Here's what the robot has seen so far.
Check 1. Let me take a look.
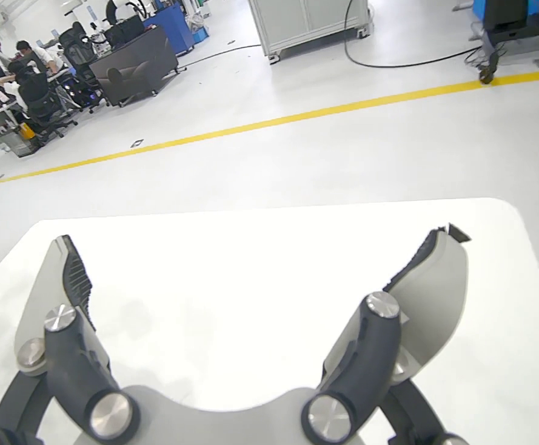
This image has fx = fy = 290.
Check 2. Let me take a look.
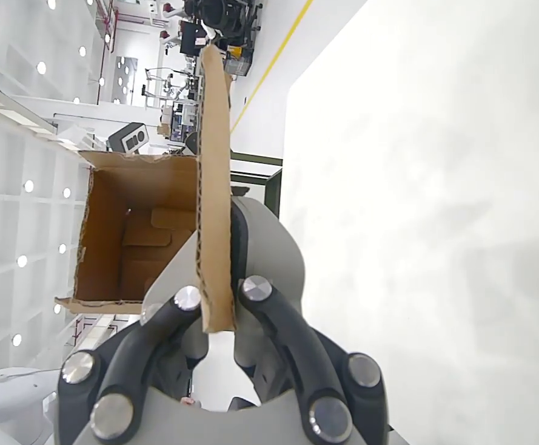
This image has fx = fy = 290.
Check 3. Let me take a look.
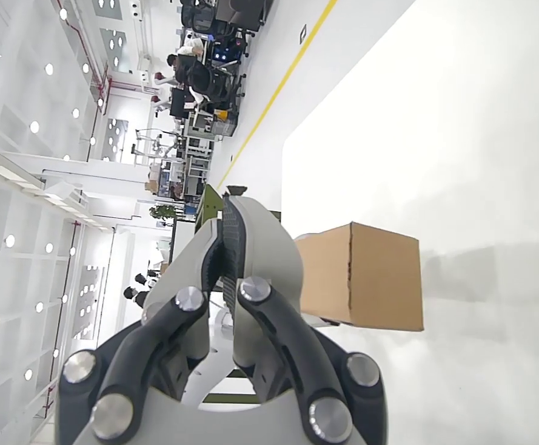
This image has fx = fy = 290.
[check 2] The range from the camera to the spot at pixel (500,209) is 0.8 ft.
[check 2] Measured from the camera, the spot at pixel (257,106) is 10.3 ft away.
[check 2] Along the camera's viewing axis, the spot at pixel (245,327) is 0.3 ft out.
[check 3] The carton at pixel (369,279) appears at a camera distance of 0.8 ft.
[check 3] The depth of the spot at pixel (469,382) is 0.9 ft.
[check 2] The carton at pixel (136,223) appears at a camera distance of 0.7 ft.
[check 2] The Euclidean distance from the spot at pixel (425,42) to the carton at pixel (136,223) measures 1.2 ft.
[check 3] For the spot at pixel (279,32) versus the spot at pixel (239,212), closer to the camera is the spot at pixel (239,212).
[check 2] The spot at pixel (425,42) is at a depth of 1.1 ft.
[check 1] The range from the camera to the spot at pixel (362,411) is 0.2 ft.
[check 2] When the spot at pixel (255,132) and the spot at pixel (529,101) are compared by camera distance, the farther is the spot at pixel (255,132).
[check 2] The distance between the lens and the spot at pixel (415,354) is 1.1 ft.
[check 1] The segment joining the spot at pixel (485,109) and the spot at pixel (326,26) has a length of 5.6 ft.
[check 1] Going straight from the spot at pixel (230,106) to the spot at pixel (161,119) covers 2.4 ft.
